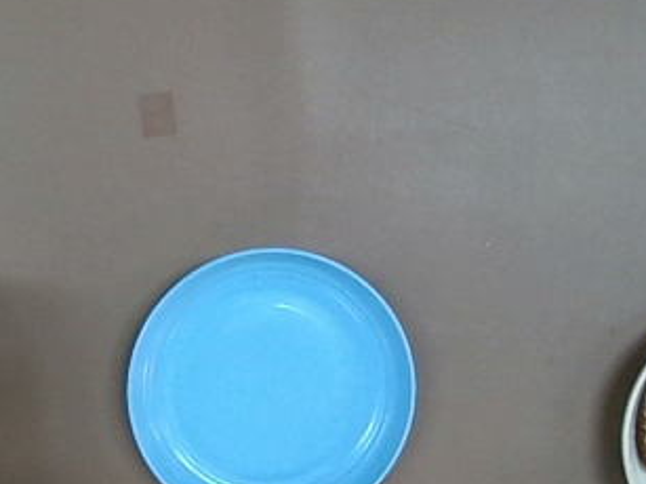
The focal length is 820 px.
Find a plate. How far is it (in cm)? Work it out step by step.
Pixel: (272, 365)
Edge pixels: (127, 390), (415, 390)
Span in the image = 415 - 127 = 288 px
Real span ≈ 20.0 cm
Depth = focal length × real span / span in the image = 820 × 20.0 / 288 = 56.9 cm
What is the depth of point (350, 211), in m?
0.572
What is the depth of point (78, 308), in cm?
57.5
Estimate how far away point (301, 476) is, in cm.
58.4
